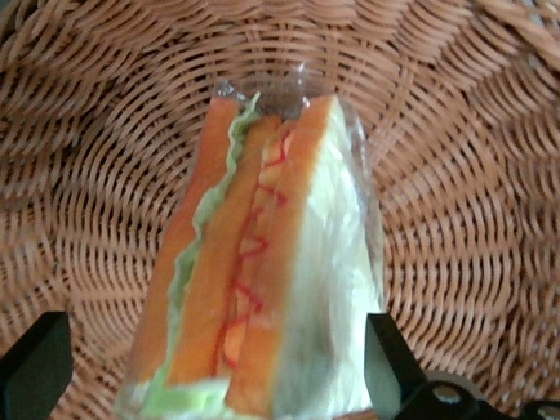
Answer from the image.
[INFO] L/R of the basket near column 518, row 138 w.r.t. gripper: right
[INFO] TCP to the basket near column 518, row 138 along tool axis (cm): 4.1
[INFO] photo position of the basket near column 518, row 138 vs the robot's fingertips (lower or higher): higher
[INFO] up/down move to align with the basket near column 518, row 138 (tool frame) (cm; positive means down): -5.5
